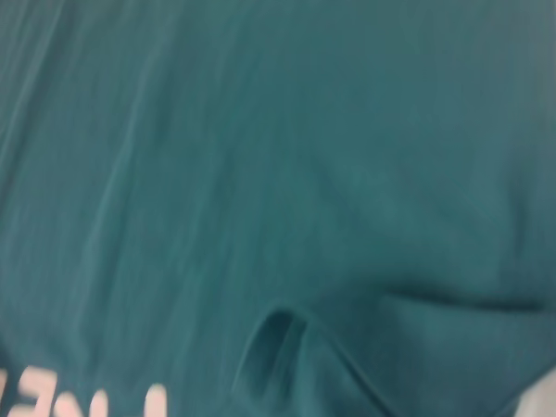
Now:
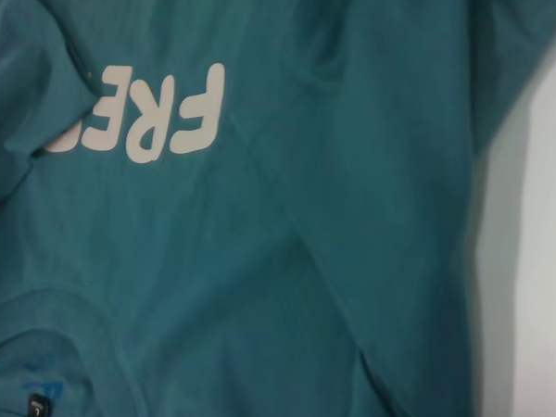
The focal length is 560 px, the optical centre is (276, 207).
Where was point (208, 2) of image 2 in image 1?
[145, 305]
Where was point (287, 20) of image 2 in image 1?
[235, 341]
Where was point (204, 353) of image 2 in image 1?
out of view
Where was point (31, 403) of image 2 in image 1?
out of view
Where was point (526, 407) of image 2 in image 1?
out of view
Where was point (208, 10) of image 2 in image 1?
[145, 315]
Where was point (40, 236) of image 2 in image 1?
out of view
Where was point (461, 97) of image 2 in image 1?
out of view
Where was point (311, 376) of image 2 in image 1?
out of view
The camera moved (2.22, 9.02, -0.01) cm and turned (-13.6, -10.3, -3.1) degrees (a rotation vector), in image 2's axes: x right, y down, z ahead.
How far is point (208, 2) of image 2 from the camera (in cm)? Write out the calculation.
Match in image 1: (145, 305)
Lens distortion: small
Without the rotation = (145, 305) rotated by (13.6, 10.3, 3.1) degrees = (248, 166)
Disparity in y = 166 − 2 = 164 px
Pixels from centre = 166 − 207 = -41 px
Depth = (focal length × move down − pixels from centre × move ahead) ÷ disparity = (560 × 9.02 − (-41) × (-0.01)) ÷ 164 = (5051.2 − 0.41) ÷ 164 = 5050.79 ÷ 164 = 30.8 cm
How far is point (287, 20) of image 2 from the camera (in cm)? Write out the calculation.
Match in image 1: (235, 341)
Lens distortion: small
Without the rotation = (235, 341) rotated by (13.6, 10.3, 3.1) degrees = (333, 206)
Disparity in y = 206 − 20 = 186 px
Pixels from centre = 206 − 207 = -1 px
Depth = (focal length × move down − pixels from centre × move ahead) ÷ disparity = (560 × 9.02 − (-1) × (-0.01)) ÷ 186 = (5051.2 − 0.01) ÷ 186 = 5051.19 ÷ 186 = 27.2 cm
